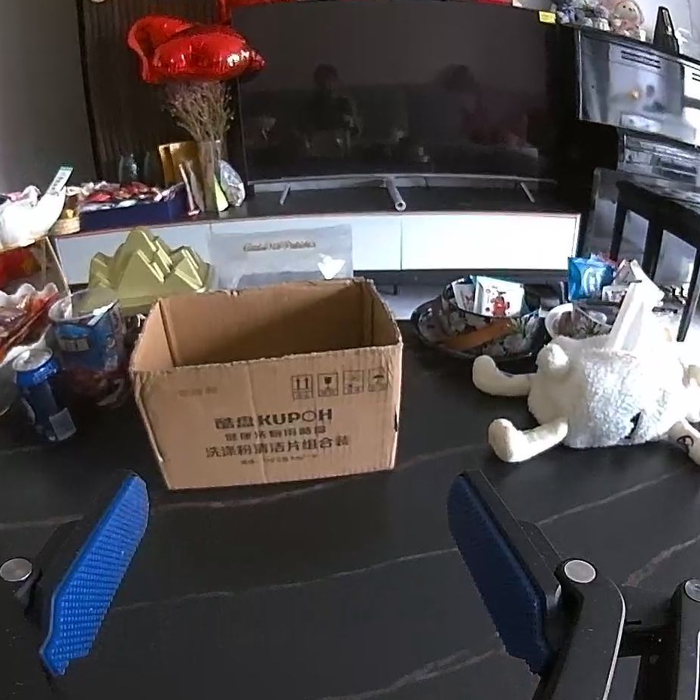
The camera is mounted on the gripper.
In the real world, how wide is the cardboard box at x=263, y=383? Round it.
23cm
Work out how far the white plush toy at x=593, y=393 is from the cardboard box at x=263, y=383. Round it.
34cm
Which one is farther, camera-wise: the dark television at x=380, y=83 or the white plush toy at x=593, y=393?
the dark television
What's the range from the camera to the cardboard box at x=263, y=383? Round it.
38cm
